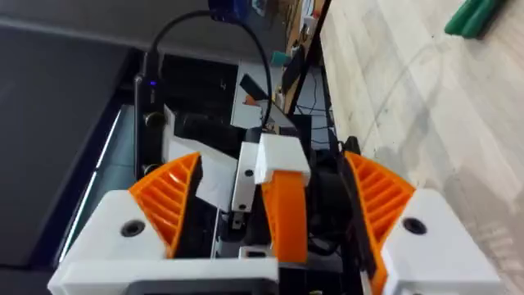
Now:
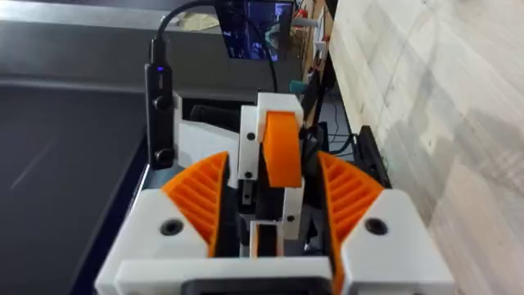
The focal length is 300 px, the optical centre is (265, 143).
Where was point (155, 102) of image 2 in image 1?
[146, 118]
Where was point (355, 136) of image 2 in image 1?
[341, 143]
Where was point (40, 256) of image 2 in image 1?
[1, 210]
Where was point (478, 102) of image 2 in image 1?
[473, 165]
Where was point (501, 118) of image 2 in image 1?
[493, 191]
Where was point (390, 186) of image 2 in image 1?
hidden
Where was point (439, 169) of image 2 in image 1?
hidden
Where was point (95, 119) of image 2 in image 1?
[58, 67]
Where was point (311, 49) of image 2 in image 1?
[298, 21]
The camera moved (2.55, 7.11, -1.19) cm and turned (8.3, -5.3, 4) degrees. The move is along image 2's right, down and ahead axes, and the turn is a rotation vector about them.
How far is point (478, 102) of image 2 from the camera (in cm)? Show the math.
Same point in image 1: (473, 165)
Lens distortion: small
Corrected for the turn = (473, 165) rotated by (-8.3, 5.3, -4) degrees = (524, 196)
Parallax in y = 196 - 102 = 94 px
Pixels from centre = 196 - 143 = 53 px
Depth = (focal length · move down - pixels from centre · move ahead) / parallax = (300 · 7.11 - 53 · (-1.19)) / 94 = (2133 - (-63.07)) / 94 = 2196.07 / 94 = 23.4 cm
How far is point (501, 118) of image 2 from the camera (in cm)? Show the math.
Same point in image 1: (493, 191)
Lens distortion: small
Corrected for the turn = (493, 191) rotated by (-8.3, 5.3, -4) degrees = (554, 224)
Parallax in y = 224 - 118 = 106 px
Pixels from centre = 224 - 143 = 81 px
Depth = (focal length · move down - pixels from centre · move ahead) / parallax = (300 · 7.11 - 81 · (-1.19)) / 106 = (2133 - (-96.39)) / 106 = 2229.39 / 106 = 21.0 cm
